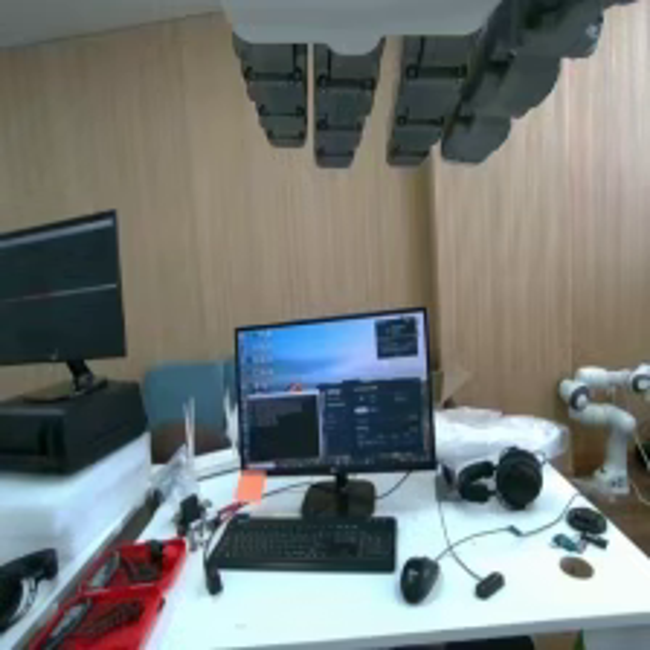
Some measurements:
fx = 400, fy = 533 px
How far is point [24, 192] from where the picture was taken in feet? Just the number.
8.7
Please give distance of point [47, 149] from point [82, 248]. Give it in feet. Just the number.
6.6
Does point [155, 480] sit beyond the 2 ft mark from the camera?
yep
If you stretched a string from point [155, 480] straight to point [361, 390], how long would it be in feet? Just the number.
2.1
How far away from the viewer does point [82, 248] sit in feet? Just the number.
3.8
